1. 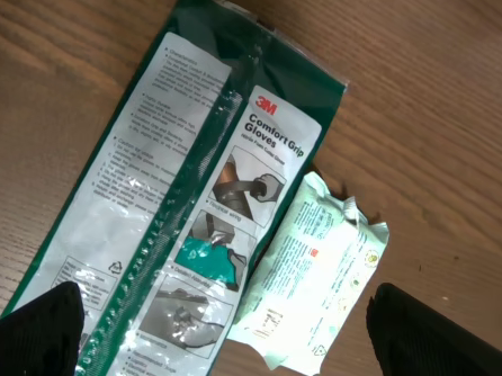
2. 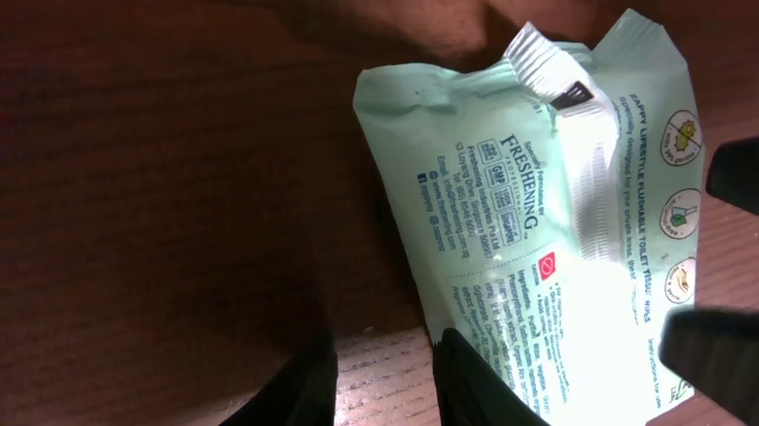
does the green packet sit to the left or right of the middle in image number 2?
right
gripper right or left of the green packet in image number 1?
right
